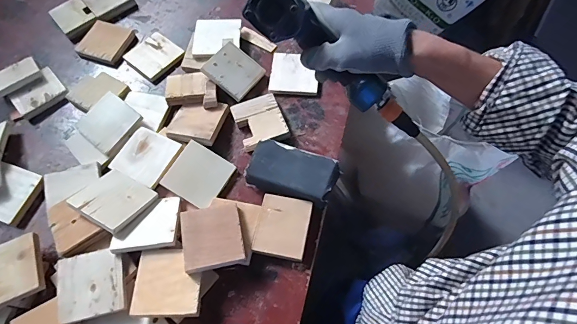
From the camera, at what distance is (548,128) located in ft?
1.19

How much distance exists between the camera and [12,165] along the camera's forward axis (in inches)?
24.92

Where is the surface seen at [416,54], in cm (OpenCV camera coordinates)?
(13.1, -11.0, 38.0)

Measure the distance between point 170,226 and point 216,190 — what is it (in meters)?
0.09

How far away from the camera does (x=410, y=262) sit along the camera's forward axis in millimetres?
1120

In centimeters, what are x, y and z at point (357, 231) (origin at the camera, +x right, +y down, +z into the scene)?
(20.9, 21.1, 112.5)

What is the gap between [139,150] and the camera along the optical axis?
2.032ft

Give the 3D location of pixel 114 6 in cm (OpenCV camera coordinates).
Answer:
(-36.5, -32.7, 77.8)

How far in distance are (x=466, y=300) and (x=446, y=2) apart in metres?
1.00

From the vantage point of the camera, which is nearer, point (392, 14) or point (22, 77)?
point (22, 77)

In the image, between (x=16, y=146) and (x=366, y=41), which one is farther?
(x=16, y=146)

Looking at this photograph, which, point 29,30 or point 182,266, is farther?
point 29,30

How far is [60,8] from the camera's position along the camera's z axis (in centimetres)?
79.0

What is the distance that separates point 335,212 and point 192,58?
2.106ft

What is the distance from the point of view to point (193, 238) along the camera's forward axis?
1.737 feet

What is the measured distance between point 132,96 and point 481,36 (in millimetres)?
1507

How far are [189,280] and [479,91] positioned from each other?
1.410 feet

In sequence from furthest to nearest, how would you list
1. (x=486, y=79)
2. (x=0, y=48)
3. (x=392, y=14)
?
(x=392, y=14) > (x=0, y=48) > (x=486, y=79)

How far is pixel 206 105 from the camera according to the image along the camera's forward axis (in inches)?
25.72

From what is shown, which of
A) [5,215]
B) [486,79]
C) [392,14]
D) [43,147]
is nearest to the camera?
[486,79]

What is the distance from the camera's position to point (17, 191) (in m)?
0.61

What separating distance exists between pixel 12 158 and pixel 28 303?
26.5cm

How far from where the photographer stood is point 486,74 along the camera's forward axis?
371 millimetres
